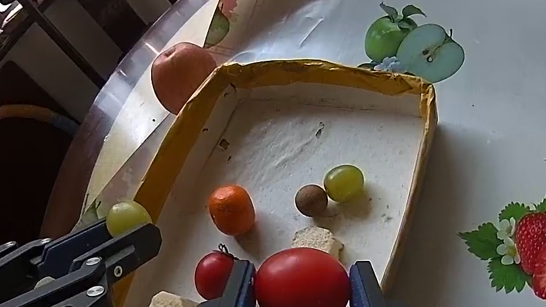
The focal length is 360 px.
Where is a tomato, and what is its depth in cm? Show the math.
Location: (303, 289)
Edge pixels: (259, 306), (346, 271)
Size in the image = √((346 - 259)² + (306 - 271)²) = 94 px
Actual size ≈ 3.1 cm
Distance from the camera = focal length · actual size / size in the image = 360 · 3.1 / 94 = 11.9 cm
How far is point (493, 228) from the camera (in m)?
0.203
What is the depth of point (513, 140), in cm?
22.3
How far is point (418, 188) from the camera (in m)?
0.209
